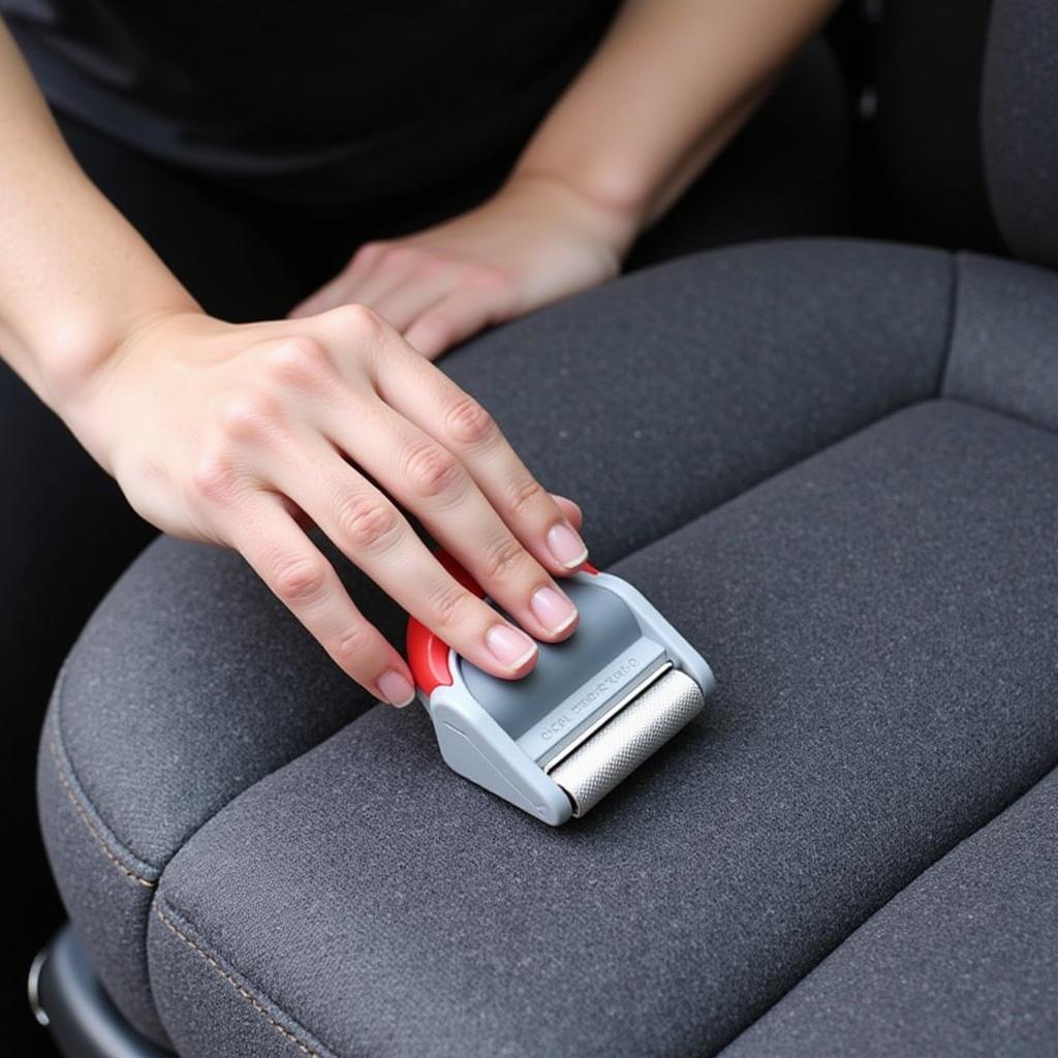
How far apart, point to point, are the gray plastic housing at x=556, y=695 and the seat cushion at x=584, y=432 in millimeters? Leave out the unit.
150

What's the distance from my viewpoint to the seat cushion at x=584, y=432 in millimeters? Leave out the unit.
774

